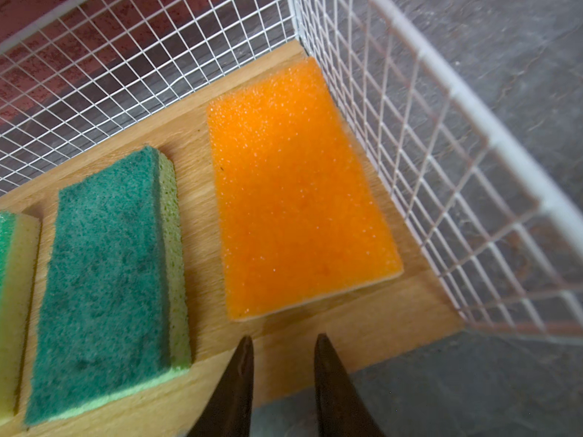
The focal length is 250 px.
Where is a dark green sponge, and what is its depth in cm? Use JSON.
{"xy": [103, 356], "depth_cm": 10.3}
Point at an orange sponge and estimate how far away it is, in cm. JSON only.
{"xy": [307, 239], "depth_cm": 9.9}
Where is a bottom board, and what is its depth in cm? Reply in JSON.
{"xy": [384, 319], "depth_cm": 9.8}
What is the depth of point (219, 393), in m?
0.067
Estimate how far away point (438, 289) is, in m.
0.097
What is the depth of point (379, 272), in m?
0.088
